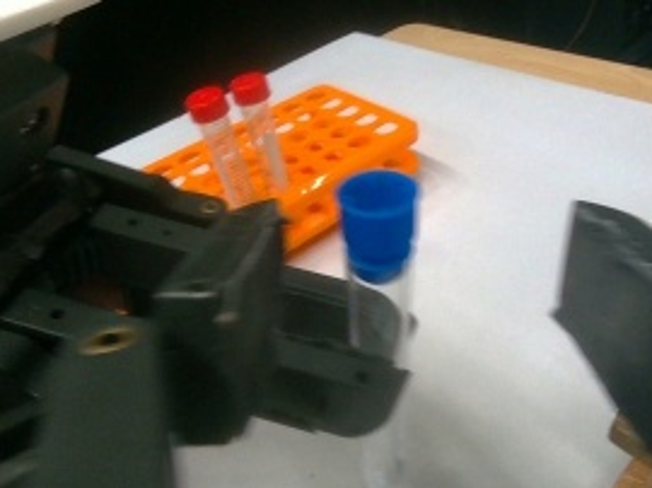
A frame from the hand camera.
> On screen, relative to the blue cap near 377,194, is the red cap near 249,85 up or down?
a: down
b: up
b
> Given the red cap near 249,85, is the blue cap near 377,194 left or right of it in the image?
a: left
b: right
b
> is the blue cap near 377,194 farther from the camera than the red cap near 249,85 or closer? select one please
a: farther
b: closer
b
